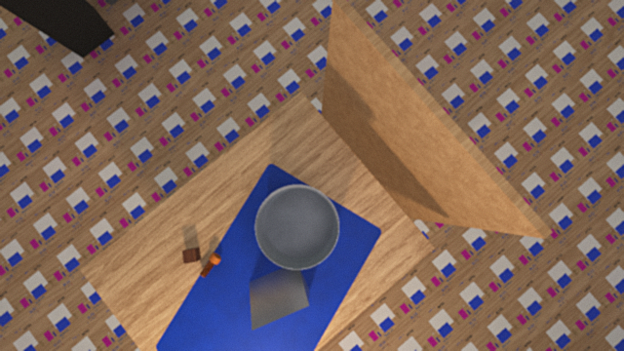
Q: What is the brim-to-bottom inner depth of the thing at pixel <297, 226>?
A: 14.3cm
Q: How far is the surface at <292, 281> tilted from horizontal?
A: 56 degrees
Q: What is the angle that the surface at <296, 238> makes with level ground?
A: 0 degrees
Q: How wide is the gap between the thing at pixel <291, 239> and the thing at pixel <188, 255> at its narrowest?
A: 19.2cm
